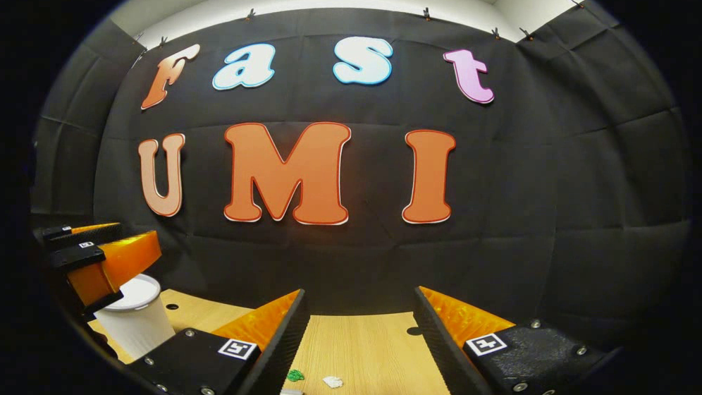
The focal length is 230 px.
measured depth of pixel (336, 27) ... 57.7 centimetres
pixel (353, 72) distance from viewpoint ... 57.0 centimetres
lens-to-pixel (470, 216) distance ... 60.1 centimetres
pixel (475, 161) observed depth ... 60.4 centimetres
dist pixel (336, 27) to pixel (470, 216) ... 84.8 centimetres
